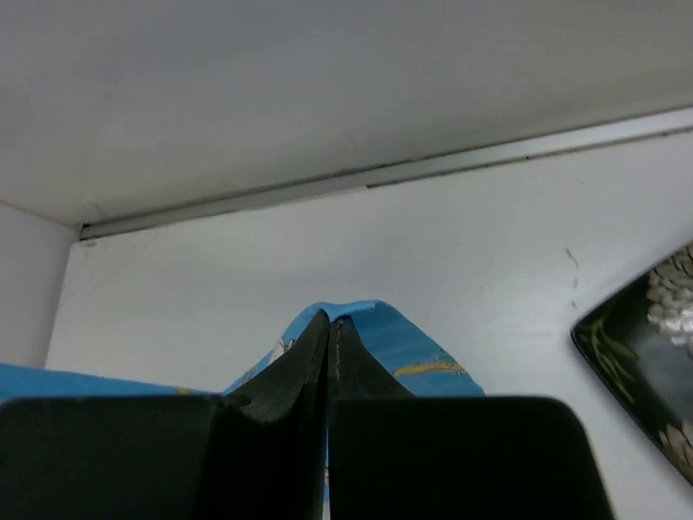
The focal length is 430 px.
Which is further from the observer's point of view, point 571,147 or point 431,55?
point 571,147

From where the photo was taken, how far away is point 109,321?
2.300ft

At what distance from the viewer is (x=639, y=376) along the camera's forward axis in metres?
0.379

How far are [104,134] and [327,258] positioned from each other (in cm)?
32.4

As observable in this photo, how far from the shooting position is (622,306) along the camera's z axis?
0.398m

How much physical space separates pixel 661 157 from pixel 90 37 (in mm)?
575

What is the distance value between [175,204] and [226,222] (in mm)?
121

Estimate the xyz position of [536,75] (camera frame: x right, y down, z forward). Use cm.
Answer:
(18.7, -18.7, 42.2)

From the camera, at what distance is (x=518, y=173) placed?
49.6cm

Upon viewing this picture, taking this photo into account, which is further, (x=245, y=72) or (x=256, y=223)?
(x=256, y=223)

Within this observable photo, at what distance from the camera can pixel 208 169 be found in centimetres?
61.0

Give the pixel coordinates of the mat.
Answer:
(428,352)

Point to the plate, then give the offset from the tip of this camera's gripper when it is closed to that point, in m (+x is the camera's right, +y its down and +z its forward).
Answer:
[650,347], offset (0.280, 0.057, 0.236)

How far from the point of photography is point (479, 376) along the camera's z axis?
1.462 ft

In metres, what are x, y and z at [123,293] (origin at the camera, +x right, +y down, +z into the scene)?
(-0.373, 0.050, 0.707)

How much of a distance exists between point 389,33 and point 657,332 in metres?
0.366

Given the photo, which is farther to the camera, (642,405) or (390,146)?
(390,146)

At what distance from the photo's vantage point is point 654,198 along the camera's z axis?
1.414 ft

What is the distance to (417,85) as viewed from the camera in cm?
44.0
